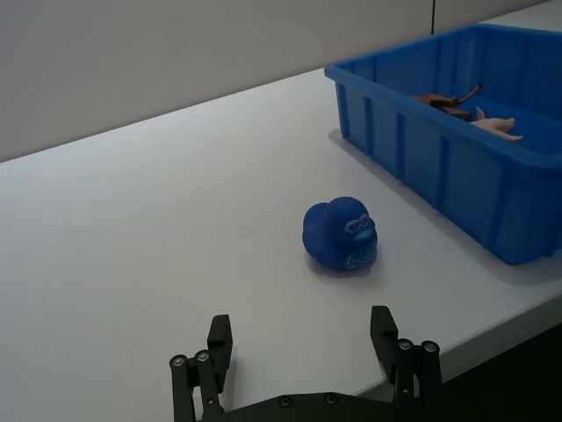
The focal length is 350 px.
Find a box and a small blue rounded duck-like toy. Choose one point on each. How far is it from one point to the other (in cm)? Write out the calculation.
Box: pixel (439, 168), depth: about 22.0 cm
Small blue rounded duck-like toy: pixel (342, 235), depth: about 19.6 cm
Difference in the image plane: about 7.7 cm
Depth difference = 22.0 - 19.6 = 2.4 cm
Total distance = sqrt(difference in the image plane^2 + depth difference^2) = sqrt(7.7^2 + 2.4^2) = 8.1 cm
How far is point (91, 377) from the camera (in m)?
0.187
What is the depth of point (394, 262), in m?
0.217
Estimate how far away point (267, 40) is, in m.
0.533
